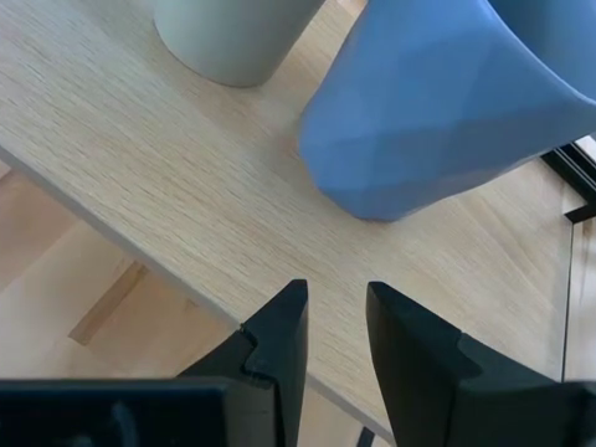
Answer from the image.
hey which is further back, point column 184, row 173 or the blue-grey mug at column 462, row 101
point column 184, row 173
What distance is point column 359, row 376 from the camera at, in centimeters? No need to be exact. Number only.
15
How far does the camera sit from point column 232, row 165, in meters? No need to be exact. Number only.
0.16
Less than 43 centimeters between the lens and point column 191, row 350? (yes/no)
yes
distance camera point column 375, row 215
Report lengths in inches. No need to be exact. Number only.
7
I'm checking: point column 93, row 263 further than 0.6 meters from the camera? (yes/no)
no
